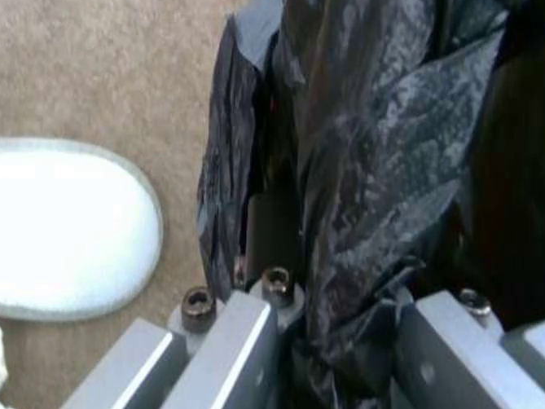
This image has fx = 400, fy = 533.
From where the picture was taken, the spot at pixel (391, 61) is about 3 inches away.
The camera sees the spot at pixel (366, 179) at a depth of 3 inches.
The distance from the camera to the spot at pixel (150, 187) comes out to 14 inches.
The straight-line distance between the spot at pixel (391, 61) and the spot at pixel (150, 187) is 12 inches.
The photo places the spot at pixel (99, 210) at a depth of 13 inches.
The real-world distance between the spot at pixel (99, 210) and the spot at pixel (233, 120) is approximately 10 inches.
